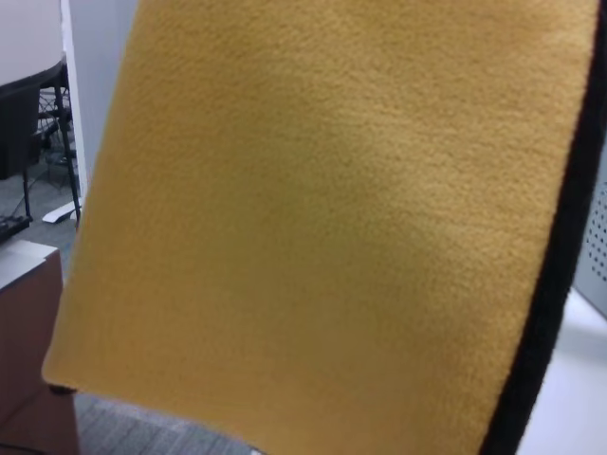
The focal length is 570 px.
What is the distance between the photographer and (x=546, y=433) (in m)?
0.44

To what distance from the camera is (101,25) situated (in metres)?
1.55

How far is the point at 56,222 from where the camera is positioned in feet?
6.53

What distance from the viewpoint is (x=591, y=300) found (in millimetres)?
605

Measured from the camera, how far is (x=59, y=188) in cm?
224.4

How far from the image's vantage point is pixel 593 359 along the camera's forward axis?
52.9 centimetres

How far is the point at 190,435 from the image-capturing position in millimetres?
1166
